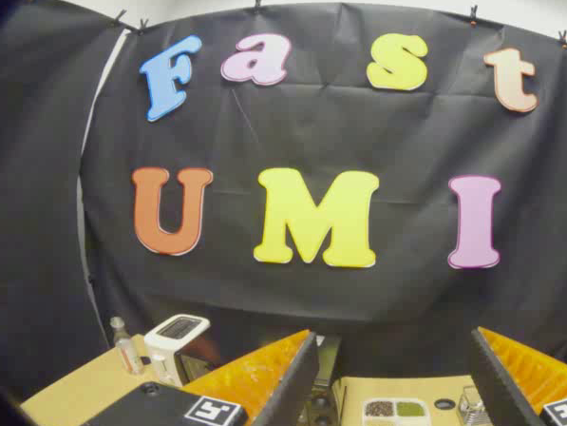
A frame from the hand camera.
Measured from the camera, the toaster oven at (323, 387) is 462 mm away.
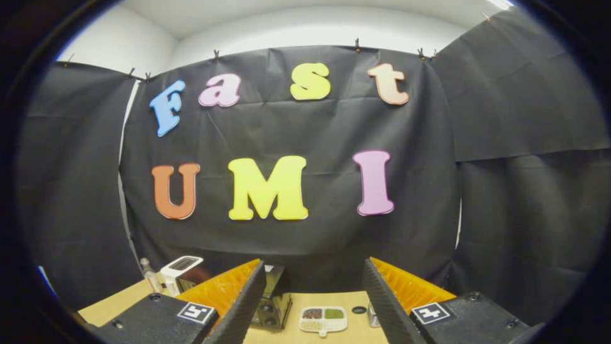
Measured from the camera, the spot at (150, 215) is 823 mm away.
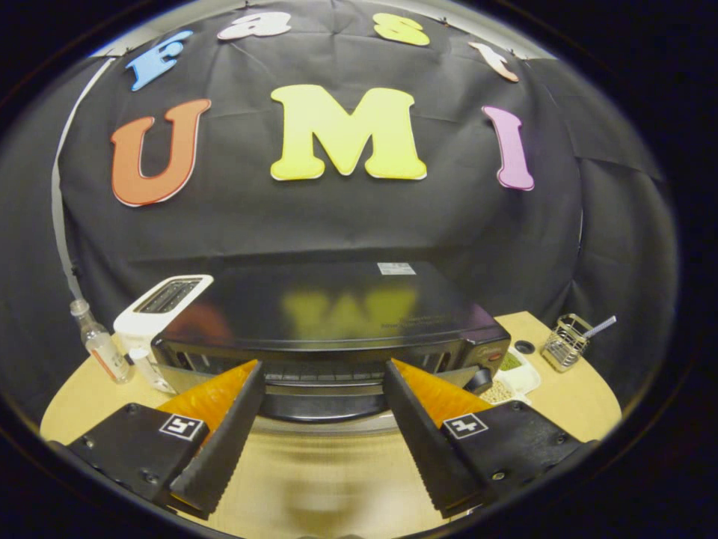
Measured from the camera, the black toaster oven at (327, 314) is 217 mm away.
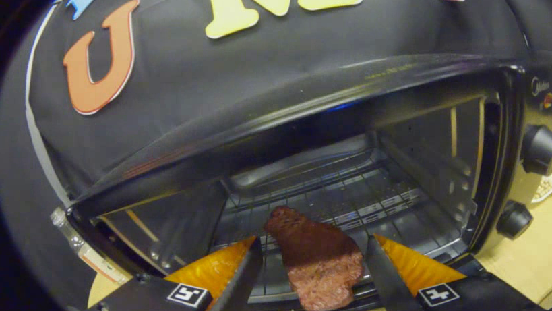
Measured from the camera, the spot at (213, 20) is 370 mm away.
